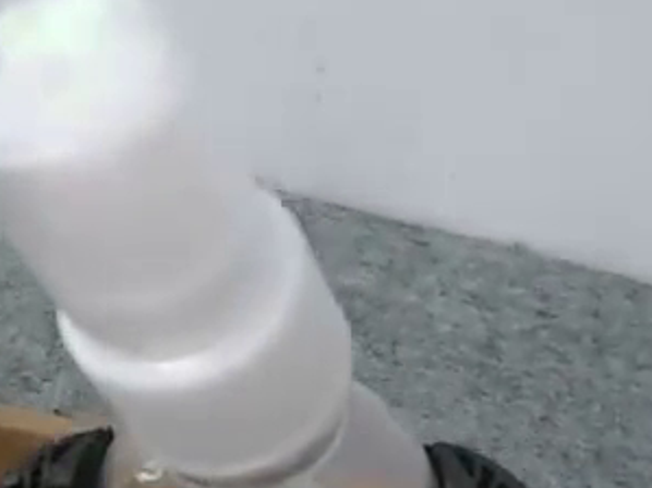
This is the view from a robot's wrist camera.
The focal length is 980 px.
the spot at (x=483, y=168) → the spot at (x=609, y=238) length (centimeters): 4.3
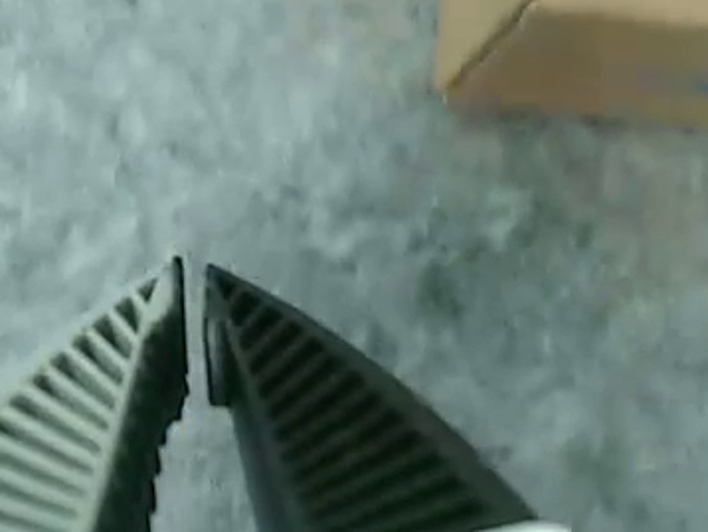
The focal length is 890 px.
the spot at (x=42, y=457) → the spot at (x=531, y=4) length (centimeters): 10.5
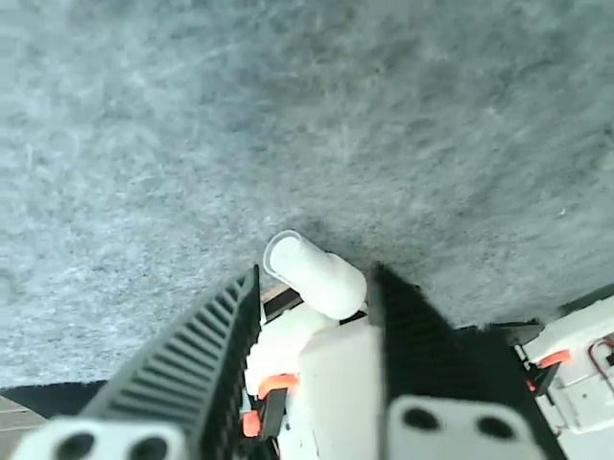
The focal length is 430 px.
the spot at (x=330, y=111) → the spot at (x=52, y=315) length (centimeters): 13.3
